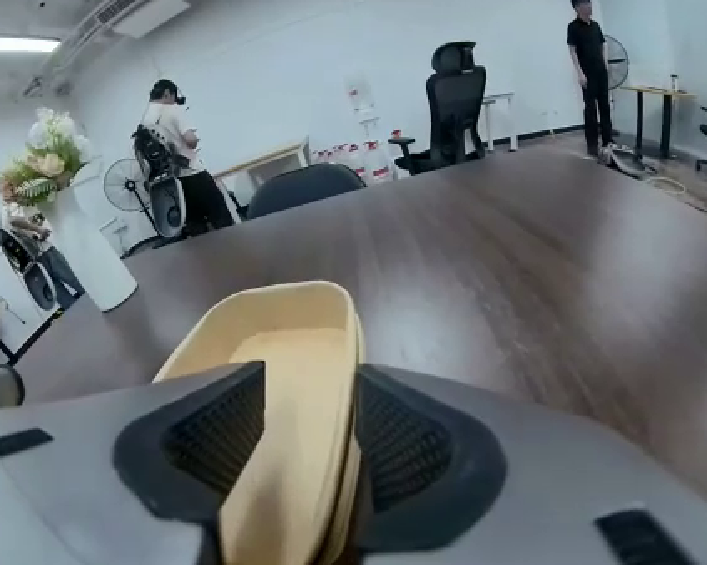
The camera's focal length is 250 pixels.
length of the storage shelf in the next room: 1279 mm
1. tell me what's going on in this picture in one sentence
a gripper with two dark pads is at a pale yellow tray over a brown wooden table, in a white-walled room with office chairs, a vase of flowers and a few people in the background.
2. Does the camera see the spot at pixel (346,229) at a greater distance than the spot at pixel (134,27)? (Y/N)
N
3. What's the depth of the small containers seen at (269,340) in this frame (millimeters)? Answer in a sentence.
The camera depth at the small containers seen at (269,340) is 157 millimeters.
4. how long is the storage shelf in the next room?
1279 mm
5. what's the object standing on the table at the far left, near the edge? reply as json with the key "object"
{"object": "white vase with flowers"}
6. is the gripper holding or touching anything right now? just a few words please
a pale yellow tray or basket
